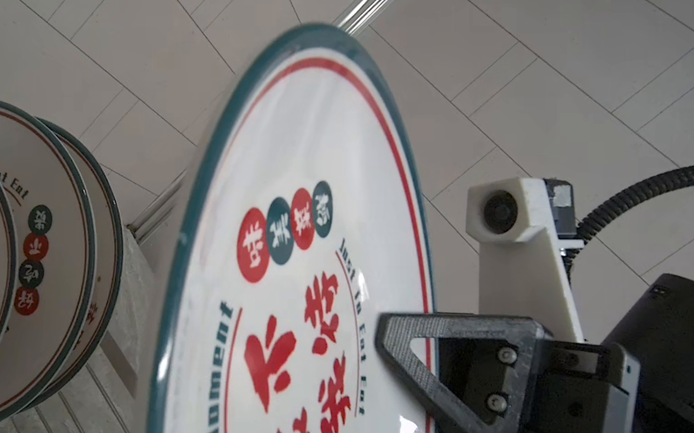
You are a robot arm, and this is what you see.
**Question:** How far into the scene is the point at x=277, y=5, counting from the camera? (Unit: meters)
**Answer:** 0.738 m

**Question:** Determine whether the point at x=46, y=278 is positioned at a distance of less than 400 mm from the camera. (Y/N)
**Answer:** Y

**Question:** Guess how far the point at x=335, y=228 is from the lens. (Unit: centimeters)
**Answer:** 17.1 cm

